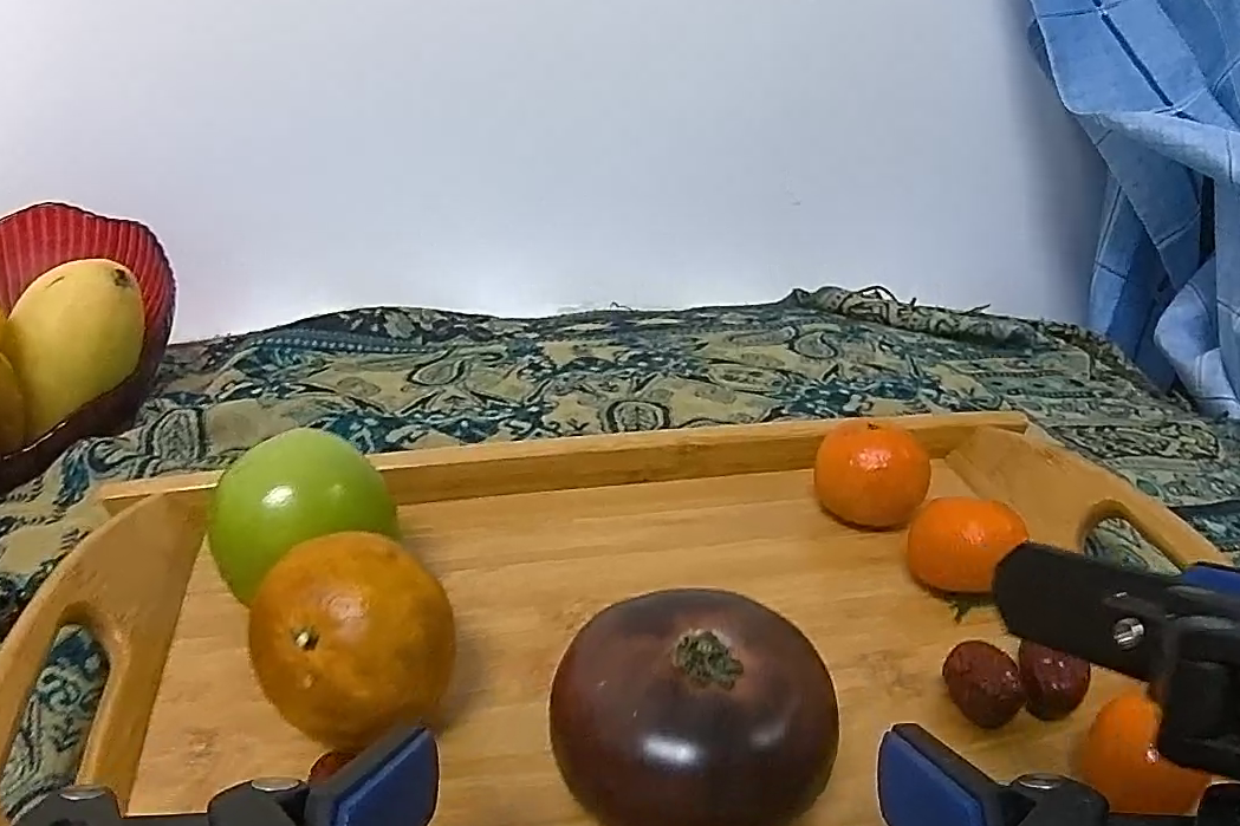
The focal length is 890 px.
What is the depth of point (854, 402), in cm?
44.4
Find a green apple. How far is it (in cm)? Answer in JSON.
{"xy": [297, 506], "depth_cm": 23.3}
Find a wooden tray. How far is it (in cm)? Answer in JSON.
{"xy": [551, 547], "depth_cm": 29.9}
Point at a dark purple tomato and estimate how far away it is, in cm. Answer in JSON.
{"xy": [695, 724], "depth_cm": 17.8}
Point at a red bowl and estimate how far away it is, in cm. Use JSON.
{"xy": [19, 252], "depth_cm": 44.8}
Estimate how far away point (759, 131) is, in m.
0.64
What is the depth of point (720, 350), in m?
0.52
